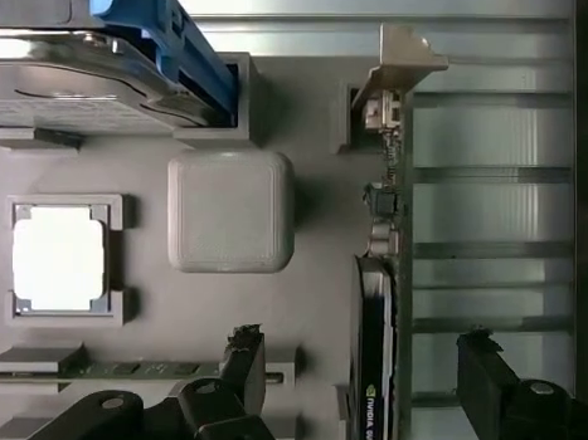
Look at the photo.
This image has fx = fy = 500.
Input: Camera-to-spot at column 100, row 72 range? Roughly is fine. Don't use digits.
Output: one hundred twenty-seven millimetres
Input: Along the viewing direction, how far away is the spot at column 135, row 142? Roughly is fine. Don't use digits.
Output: two hundred fifty-seven millimetres
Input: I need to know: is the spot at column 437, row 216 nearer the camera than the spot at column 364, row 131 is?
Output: no
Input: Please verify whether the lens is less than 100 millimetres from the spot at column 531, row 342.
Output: no
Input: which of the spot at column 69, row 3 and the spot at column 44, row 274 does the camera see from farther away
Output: the spot at column 44, row 274
